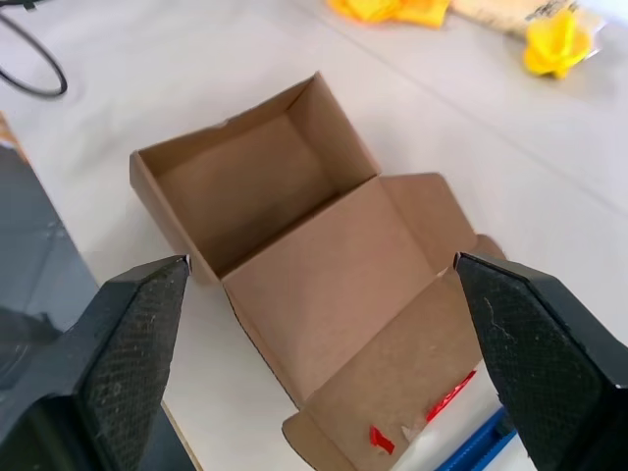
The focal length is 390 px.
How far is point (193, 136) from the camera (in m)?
0.250
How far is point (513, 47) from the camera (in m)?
0.477
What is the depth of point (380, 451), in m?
0.225
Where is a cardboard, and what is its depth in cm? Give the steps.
Position in the image: (330, 254)
Endpoints: (250, 110), (431, 407)
Size in pixels = √((431 − 250)² + (407 − 110)²) = 348 px
Real size ≈ 23.3 cm
Distance = focal length × real size ÷ size in pixels = 390 × 23.3 ÷ 348 = 26.1 cm
